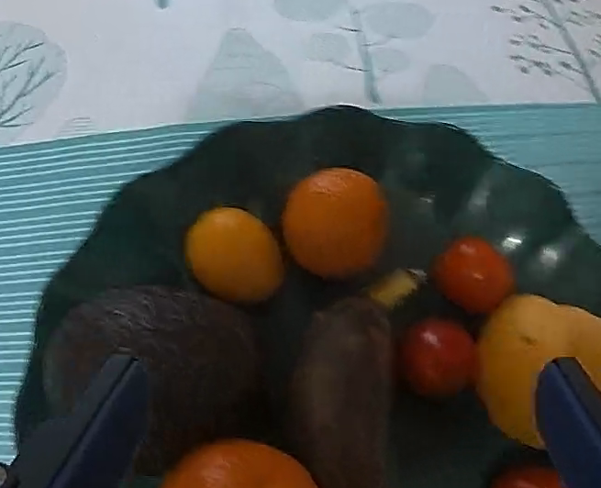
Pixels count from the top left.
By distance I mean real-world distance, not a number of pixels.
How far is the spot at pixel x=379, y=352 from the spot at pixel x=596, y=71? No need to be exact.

Approximately 216 mm.

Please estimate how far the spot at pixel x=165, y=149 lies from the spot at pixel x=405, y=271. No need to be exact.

Approximately 116 mm.

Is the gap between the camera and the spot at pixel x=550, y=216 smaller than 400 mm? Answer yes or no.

Yes.

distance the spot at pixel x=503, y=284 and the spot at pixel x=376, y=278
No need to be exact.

Approximately 49 mm.

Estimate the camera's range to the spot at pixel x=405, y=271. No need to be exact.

Approximately 214 mm.

